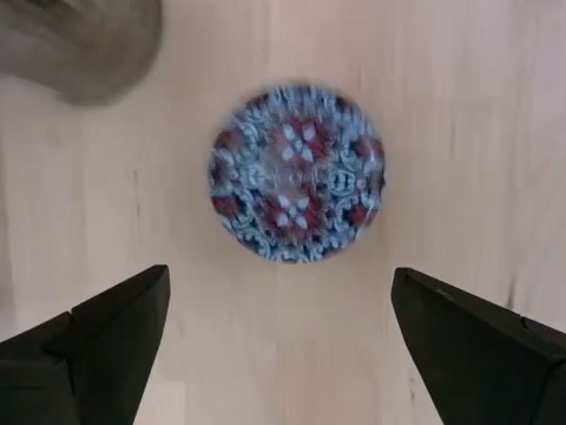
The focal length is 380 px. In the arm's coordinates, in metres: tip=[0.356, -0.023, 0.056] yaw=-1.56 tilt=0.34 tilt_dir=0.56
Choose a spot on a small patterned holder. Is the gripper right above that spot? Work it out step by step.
Small patterned holder: pixel (296, 172)
Going straight down, the gripper lands at: (286, 266)
Error right in the image ~ 0.003 m
Error up in the image ~ 0.033 m
Image right, in the arm's axes = (cos(yaw), sin(yaw)) = (cos(-1.56), sin(-1.56)) = (0.011, -1.000)
Image up, in the arm's axes = (-sin(yaw), cos(yaw)) = (1.000, 0.011)
Move = error right * image right + error up * image up = 0.003 * (0.011, -1.000) + 0.033 * (1.000, 0.011) = (0.033, -0.003) m
New position = tip + move = (0.356, -0.023) + (0.033, -0.003) = (0.389, -0.026) m
Length of the move = sqrt(0.033**2 + (-0.003)**2) = 0.033 m
Lined up (within 0.02 m)? 0.033 >= 0.02, so no
